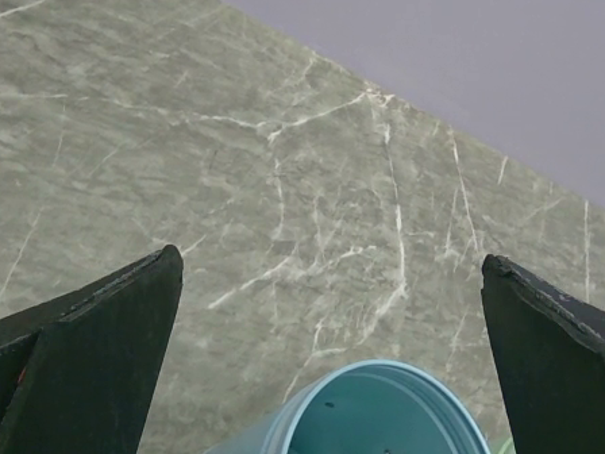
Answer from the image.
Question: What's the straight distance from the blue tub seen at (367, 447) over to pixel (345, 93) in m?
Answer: 0.389 m.

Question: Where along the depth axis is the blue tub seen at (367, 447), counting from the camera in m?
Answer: 0.292 m.

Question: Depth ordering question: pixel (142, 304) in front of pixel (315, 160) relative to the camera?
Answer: Yes.

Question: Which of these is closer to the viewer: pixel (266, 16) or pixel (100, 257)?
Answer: Pixel (100, 257).

